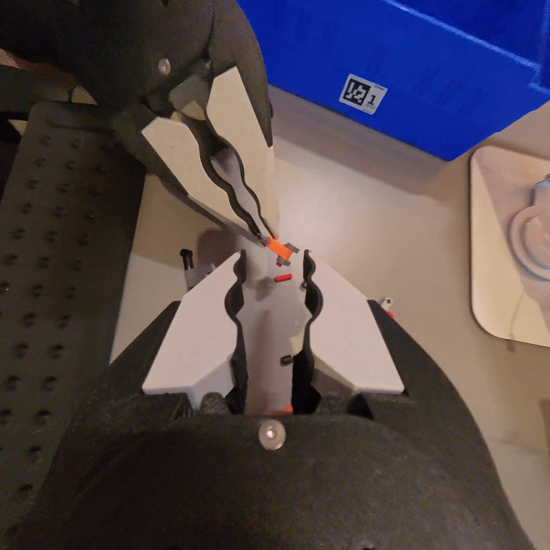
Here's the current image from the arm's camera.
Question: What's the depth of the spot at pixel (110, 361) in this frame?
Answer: 19 centimetres

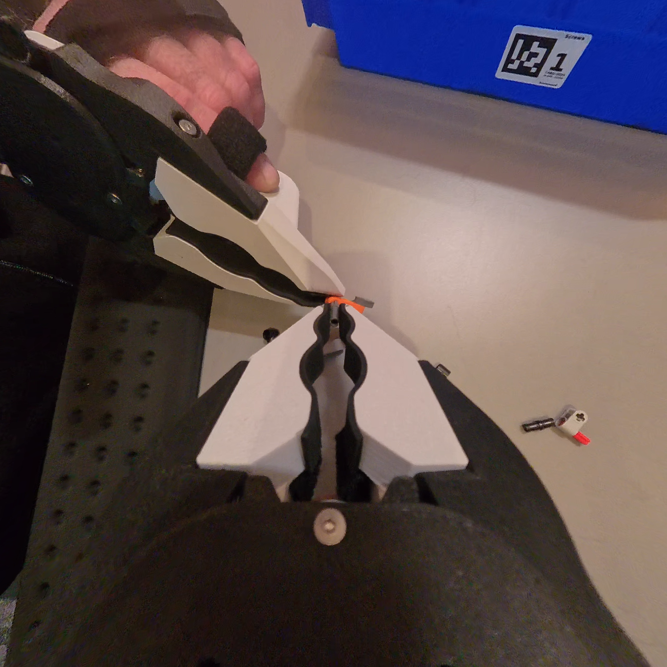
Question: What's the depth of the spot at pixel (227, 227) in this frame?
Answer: 13 centimetres

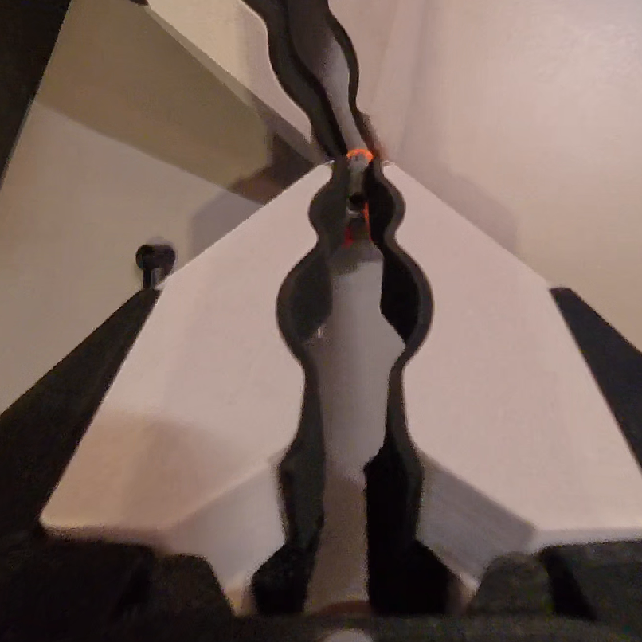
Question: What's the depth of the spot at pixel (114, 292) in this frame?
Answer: 19 centimetres

